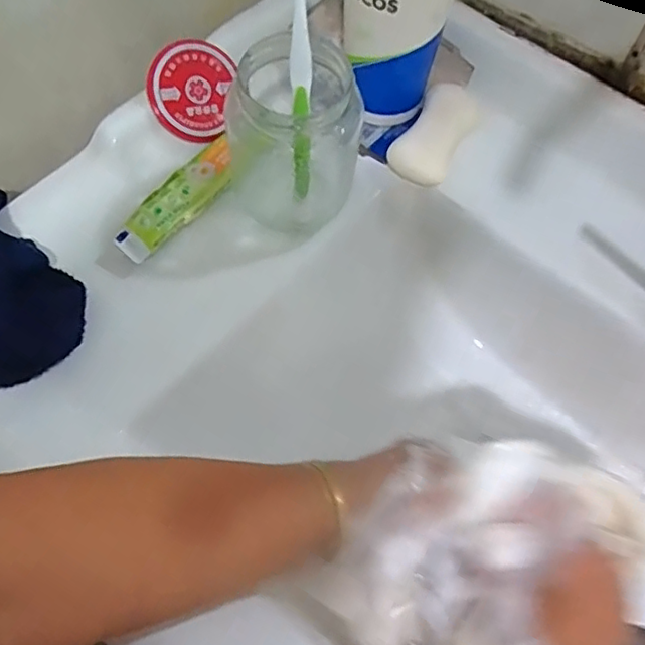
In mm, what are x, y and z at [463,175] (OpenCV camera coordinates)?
(106, -111, 454)

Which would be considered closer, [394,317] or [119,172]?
[119,172]

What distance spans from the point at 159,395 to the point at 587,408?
33.0 centimetres

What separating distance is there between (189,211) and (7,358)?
15.1 cm

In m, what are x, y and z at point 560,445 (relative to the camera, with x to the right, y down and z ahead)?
(0.195, 0.101, 0.502)

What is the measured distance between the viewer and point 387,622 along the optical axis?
335 mm

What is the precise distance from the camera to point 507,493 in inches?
13.04

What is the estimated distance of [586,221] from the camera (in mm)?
422

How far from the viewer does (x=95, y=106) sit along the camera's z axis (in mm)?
455

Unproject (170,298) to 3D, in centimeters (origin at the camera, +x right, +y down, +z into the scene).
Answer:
(-10.2, -1.6, 40.1)

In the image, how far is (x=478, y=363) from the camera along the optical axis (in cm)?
50.8

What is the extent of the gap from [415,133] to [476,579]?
299 mm

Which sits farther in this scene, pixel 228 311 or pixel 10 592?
pixel 228 311

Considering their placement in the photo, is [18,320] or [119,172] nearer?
[18,320]

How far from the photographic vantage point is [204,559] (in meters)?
0.260

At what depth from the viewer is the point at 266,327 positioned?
404 mm

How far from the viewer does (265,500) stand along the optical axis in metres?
0.281

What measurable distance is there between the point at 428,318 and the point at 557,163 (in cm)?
14.8

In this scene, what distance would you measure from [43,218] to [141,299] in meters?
0.090

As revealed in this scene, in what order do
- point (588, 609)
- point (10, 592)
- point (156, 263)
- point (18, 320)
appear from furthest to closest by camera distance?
1. point (156, 263)
2. point (18, 320)
3. point (588, 609)
4. point (10, 592)

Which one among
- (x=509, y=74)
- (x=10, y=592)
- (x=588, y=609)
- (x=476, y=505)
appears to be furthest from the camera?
(x=509, y=74)

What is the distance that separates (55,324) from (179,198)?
11.8cm

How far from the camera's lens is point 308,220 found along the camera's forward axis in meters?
0.414
